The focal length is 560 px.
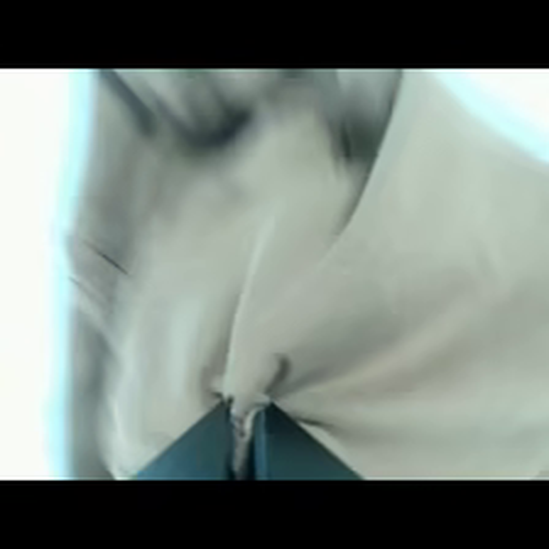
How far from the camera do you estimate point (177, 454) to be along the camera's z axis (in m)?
0.14

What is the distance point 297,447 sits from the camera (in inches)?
5.91
